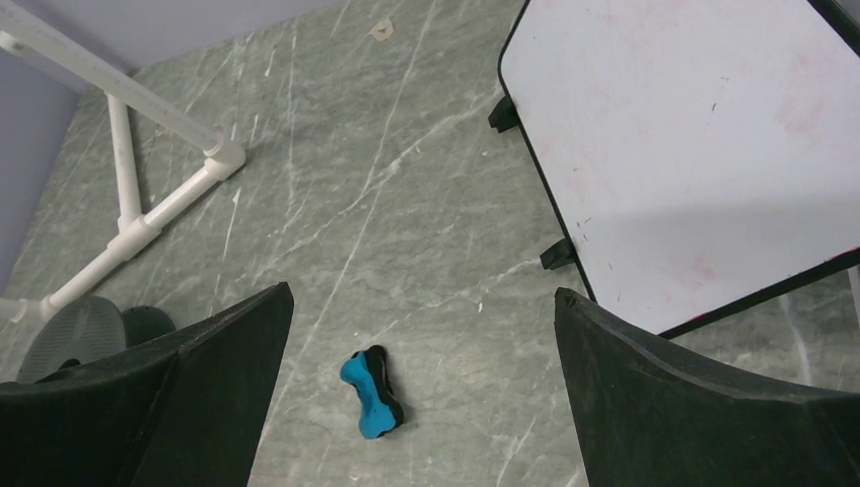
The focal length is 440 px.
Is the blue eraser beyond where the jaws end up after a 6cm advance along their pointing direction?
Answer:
Yep.
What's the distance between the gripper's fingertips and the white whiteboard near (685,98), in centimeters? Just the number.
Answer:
20.4
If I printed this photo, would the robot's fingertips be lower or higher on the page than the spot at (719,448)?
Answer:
Higher.
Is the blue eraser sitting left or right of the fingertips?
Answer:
left
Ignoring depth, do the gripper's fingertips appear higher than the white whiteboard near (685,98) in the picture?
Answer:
Nope.
